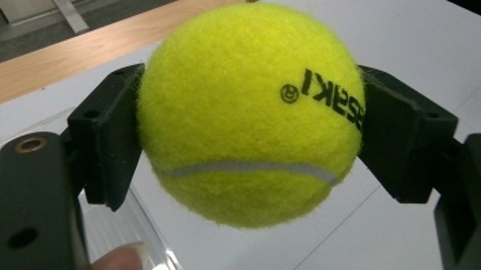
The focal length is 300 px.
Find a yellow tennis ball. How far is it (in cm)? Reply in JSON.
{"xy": [252, 106], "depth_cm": 7.6}
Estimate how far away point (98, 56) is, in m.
0.402
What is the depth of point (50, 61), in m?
0.391
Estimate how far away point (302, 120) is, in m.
0.077
